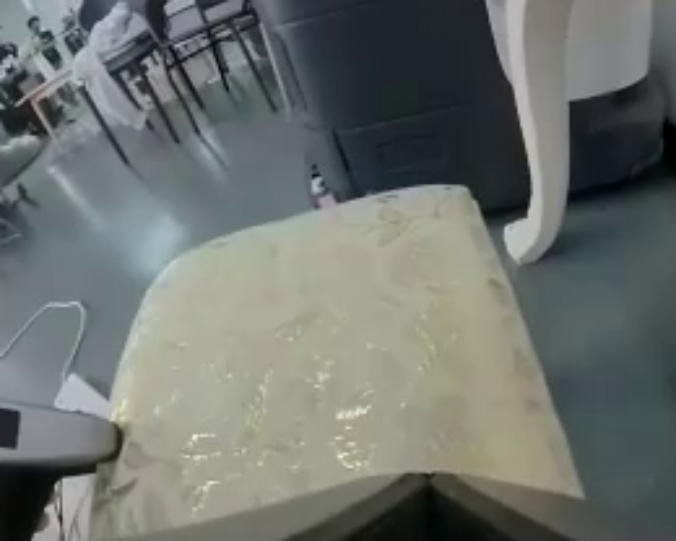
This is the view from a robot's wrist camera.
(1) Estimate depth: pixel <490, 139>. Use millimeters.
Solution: roughly 628 mm
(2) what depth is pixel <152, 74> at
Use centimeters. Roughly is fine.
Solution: roughly 173 cm
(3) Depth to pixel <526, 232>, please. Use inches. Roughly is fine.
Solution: roughly 24 in
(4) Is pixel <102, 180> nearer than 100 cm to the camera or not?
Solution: no
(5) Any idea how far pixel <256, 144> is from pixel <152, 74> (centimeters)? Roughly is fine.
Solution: roughly 73 cm
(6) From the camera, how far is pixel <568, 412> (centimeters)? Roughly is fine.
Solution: roughly 49 cm
